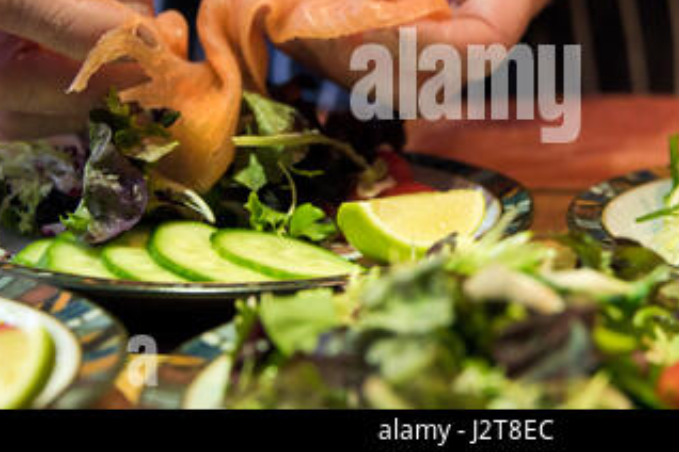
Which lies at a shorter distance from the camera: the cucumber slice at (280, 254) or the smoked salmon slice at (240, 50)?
cucumber slice
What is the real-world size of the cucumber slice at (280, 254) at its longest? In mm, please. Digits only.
54
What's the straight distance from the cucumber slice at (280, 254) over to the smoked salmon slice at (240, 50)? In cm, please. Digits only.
14
